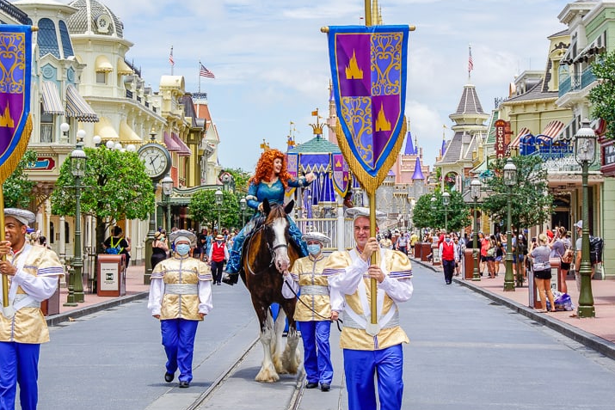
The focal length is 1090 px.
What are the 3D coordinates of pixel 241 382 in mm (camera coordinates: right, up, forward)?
(-758, -2036, 12463)

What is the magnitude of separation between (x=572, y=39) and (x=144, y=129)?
3186 centimetres

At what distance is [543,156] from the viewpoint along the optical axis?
47.8 m

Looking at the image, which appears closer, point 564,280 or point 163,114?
point 564,280

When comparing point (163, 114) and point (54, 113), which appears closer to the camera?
point (54, 113)

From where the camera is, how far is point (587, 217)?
2271cm

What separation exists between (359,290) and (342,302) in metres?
0.16

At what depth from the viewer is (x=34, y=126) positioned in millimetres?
42781

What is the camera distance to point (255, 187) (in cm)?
1339

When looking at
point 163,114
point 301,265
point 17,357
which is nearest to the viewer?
point 17,357

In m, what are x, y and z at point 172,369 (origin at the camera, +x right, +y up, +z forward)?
(-1.56, -1.90, 12.58)

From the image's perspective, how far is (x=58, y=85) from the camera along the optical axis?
155 ft

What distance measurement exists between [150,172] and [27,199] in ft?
73.5

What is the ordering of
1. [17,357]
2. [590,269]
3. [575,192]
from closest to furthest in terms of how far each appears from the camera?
[17,357], [590,269], [575,192]

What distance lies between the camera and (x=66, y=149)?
36335 millimetres

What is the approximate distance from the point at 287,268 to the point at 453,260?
94.2 ft

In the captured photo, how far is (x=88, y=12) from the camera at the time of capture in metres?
62.7

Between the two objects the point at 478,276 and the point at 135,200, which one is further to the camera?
the point at 478,276

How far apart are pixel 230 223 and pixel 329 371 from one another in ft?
215

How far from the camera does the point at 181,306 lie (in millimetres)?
12225

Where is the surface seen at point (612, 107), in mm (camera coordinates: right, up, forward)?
(5703, 1815, 20438)

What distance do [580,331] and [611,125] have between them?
13.2ft

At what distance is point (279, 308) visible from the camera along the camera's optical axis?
43.2ft
